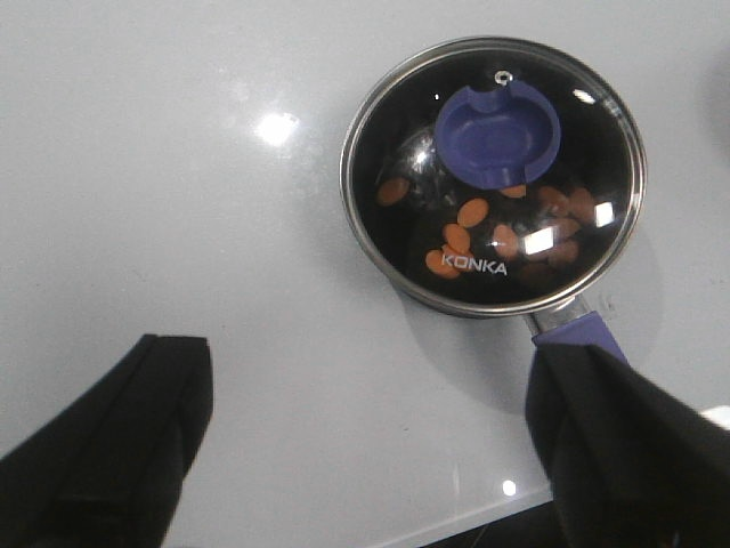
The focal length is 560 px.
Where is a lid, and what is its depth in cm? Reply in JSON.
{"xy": [493, 154], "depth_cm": 27.7}
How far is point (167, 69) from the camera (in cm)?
46.2
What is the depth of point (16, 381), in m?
0.415
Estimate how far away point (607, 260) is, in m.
0.307
